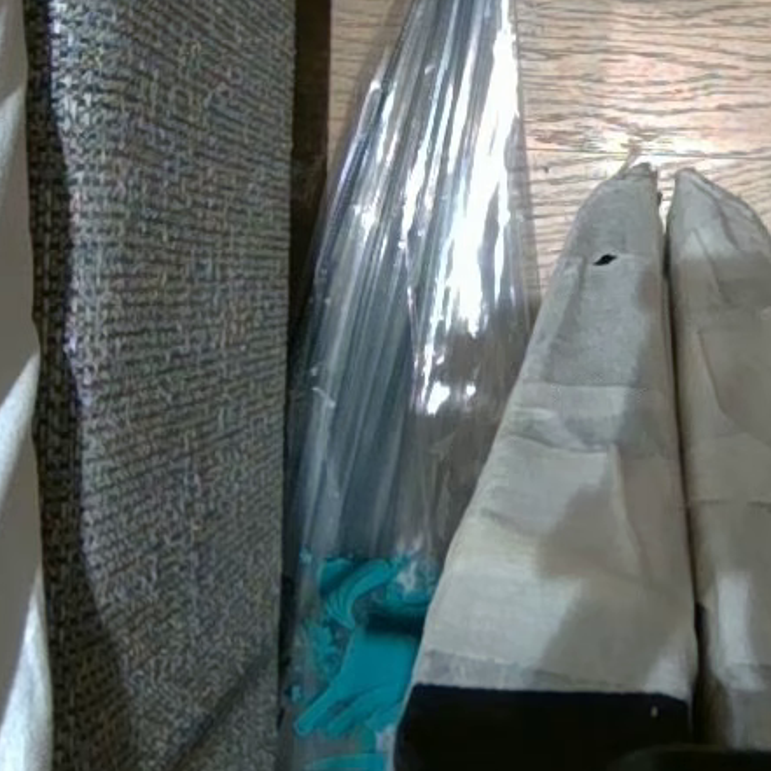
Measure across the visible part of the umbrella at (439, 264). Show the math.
True size ≈ 10.3 cm
Endpoints: (318, 242), (526, 281)
Size in pixels = √((526 − 318)² + (281 − 242)²) = 212 px
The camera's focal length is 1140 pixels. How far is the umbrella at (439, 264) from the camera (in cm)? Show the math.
Distance from the camera = focal length × true size / size in pixels = 1140 × 10.3 / 212 = 55.4 cm
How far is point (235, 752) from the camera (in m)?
0.418
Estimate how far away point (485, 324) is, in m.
0.553
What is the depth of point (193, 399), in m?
0.354
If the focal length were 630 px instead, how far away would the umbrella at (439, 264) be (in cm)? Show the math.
Distance from the camera = focal length × true size / size in pixels = 630 × 10.3 / 212 = 30.6 cm
